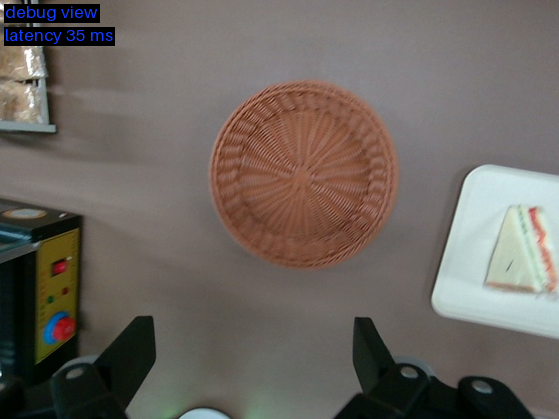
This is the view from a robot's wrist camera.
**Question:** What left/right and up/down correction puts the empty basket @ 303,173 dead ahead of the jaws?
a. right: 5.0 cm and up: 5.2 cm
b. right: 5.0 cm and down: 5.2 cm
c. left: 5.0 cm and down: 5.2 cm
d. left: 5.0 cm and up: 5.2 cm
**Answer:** a

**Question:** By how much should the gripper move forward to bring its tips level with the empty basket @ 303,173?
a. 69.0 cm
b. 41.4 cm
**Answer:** b

